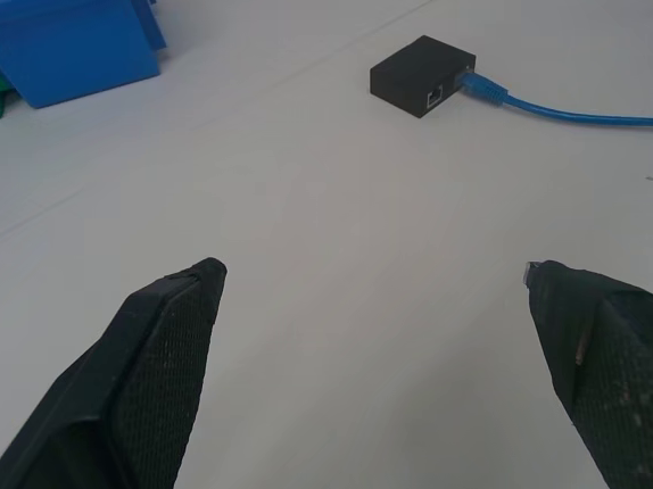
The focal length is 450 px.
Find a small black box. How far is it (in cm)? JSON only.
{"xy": [415, 80], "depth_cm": 27.6}
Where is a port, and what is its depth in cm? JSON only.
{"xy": [436, 97], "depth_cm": 28.0}
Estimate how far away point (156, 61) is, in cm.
34.6
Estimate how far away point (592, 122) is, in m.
0.255
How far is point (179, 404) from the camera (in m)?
0.076
